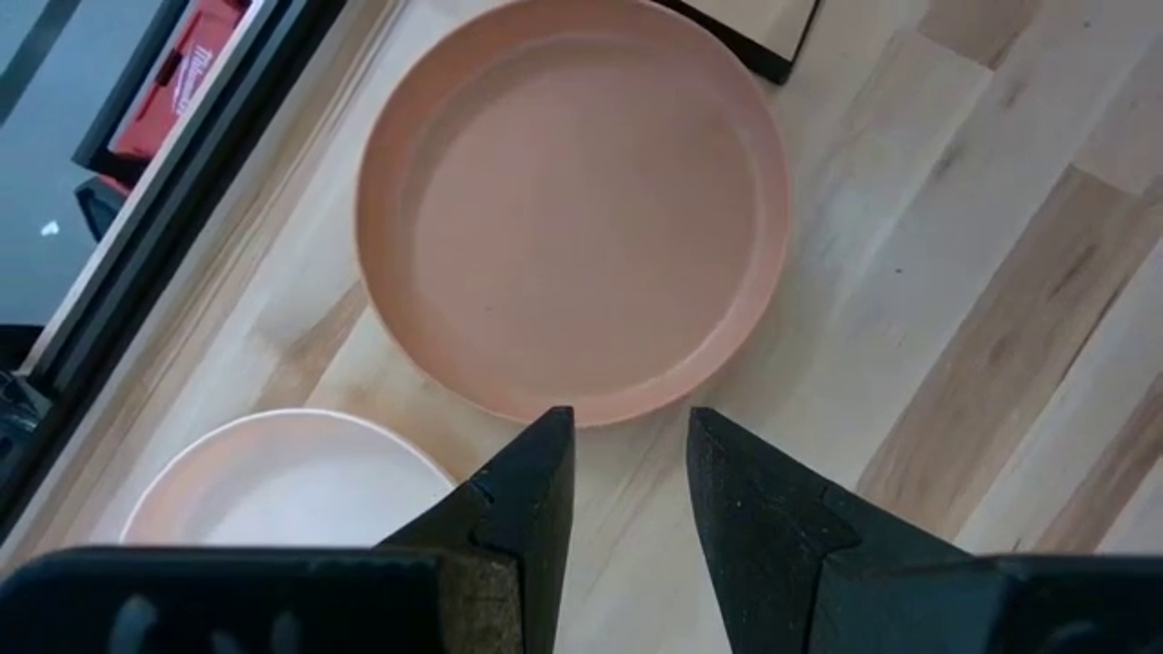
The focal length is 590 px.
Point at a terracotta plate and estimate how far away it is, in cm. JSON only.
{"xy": [571, 226], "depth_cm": 26.6}
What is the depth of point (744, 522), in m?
0.078
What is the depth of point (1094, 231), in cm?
23.9
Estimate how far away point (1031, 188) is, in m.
0.243
